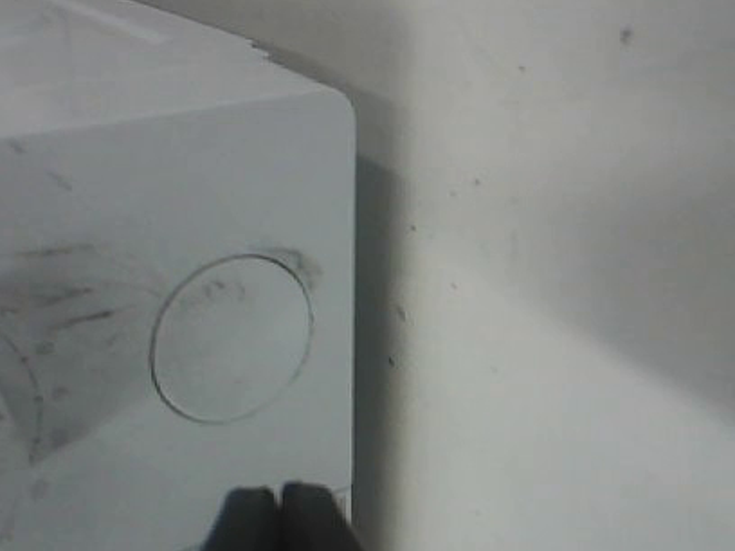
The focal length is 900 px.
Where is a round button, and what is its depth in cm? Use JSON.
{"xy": [233, 334], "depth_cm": 17.5}
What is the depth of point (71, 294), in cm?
15.5
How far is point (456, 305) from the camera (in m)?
0.187
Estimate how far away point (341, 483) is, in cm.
20.6
